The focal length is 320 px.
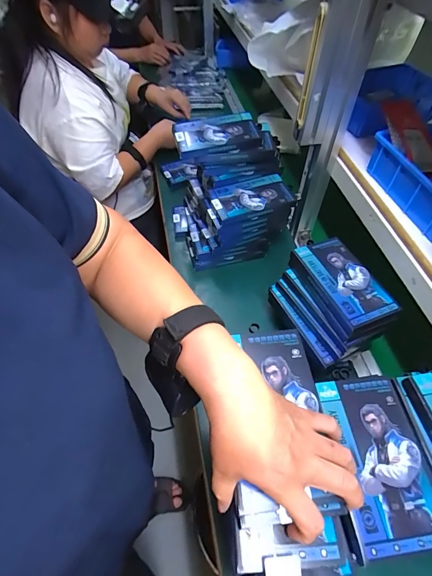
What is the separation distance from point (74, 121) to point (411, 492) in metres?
0.88

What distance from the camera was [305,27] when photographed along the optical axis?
63.0 centimetres

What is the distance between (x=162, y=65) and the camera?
124.4 centimetres

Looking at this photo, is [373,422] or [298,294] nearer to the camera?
[373,422]

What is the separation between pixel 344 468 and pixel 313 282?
298 millimetres

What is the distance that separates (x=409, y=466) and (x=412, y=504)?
0.03 metres

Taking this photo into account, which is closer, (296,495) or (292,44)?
(296,495)

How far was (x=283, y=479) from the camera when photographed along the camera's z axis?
253mm

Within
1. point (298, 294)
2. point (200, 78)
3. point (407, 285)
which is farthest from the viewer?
point (200, 78)

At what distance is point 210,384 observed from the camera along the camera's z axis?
259 millimetres

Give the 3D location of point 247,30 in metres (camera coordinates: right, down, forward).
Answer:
(0.089, -0.732, 0.920)

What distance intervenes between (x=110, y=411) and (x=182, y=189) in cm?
72.3

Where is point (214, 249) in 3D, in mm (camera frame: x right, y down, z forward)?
(-2, -80, 673)

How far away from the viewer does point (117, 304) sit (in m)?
0.31

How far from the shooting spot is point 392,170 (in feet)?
1.66

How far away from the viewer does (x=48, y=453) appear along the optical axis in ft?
0.64

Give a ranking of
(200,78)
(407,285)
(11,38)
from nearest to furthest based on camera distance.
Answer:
1. (407,285)
2. (11,38)
3. (200,78)

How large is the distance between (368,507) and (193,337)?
0.780 feet

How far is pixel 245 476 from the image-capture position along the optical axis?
259 millimetres

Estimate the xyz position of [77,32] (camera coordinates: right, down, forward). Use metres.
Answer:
(-0.305, -0.562, 0.713)

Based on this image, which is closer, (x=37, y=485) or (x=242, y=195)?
(x=37, y=485)

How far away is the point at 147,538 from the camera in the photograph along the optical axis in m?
0.97

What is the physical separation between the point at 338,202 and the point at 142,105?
0.72 meters
